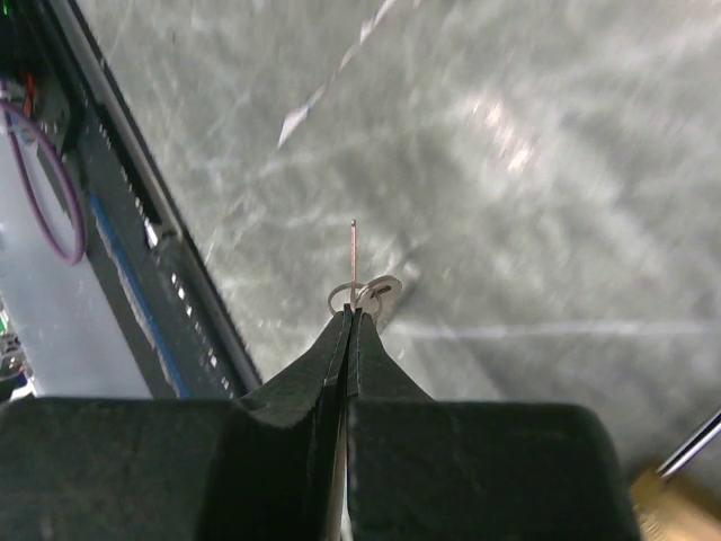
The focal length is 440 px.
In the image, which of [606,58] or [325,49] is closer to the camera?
[606,58]

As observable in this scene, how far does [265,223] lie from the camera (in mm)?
227

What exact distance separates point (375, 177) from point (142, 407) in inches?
5.98

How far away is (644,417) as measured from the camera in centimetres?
13.4

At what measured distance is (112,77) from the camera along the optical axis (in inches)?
11.65

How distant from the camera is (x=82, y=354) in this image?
463 millimetres

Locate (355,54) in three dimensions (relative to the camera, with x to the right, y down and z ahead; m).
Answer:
(-0.005, -0.082, 0.170)

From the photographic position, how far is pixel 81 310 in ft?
1.413

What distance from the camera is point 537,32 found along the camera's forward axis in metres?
0.128

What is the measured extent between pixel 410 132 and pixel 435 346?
0.083 m

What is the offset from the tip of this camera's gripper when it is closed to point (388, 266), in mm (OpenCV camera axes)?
(13, -19, 34)

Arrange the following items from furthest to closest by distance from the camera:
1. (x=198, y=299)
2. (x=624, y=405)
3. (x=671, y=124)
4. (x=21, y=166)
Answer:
1. (x=21, y=166)
2. (x=198, y=299)
3. (x=624, y=405)
4. (x=671, y=124)

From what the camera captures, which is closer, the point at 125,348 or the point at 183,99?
the point at 183,99

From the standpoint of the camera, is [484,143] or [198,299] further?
[198,299]

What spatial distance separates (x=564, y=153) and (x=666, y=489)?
10.2 centimetres

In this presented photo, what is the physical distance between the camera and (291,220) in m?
0.215

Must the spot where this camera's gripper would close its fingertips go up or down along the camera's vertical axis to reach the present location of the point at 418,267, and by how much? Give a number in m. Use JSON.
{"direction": "up", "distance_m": 0.019}

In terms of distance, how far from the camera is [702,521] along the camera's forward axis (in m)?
0.124

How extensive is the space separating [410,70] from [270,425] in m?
0.145

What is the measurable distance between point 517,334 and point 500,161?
59 mm

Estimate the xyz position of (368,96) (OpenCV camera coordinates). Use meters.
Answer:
(0.000, -0.066, 0.170)

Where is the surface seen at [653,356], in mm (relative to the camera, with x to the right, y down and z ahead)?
(84, 26, 129)

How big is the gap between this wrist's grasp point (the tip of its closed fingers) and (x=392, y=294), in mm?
36

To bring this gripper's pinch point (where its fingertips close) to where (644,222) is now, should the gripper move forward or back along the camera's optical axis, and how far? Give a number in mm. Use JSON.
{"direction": "back", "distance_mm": 26}

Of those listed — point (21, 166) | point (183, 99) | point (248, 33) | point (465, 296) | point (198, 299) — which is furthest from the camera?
point (21, 166)

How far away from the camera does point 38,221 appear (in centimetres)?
43.7

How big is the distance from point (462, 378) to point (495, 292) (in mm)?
39
